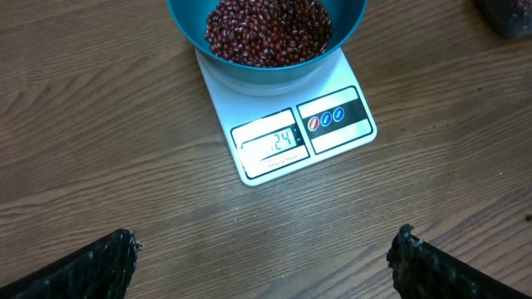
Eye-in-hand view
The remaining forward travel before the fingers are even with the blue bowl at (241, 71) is one hundred fifty millimetres.
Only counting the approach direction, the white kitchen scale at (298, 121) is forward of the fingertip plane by one hundred ninety-four millimetres.
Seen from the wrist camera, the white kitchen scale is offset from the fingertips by thirty-two millimetres right.
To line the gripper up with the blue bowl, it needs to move twenty millimetres left.
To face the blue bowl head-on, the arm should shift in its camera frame up.
